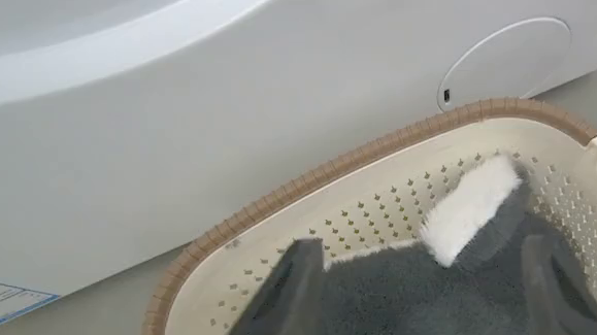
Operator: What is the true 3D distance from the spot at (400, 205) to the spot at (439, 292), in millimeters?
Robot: 86 millimeters or so.
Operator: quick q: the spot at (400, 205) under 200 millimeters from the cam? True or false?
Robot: False
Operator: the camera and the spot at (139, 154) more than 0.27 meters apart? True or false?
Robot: True
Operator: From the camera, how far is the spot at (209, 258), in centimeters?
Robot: The depth is 33.0 centimeters.
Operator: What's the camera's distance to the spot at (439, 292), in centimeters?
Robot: Estimated at 29.4 centimeters.
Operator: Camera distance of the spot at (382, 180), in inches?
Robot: Looks like 13.3 inches.
